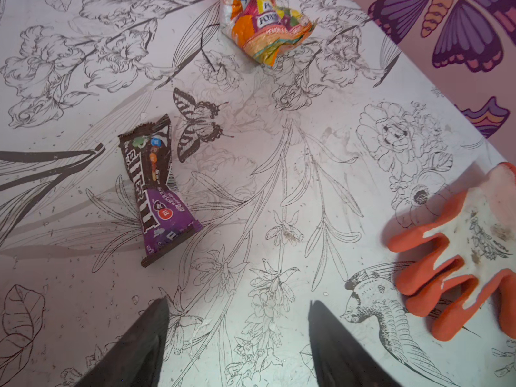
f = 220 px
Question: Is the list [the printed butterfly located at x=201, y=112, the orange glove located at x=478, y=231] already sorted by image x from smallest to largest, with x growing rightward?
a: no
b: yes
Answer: b

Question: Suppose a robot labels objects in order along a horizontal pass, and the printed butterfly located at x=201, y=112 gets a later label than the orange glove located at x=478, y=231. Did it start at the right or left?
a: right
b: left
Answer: a

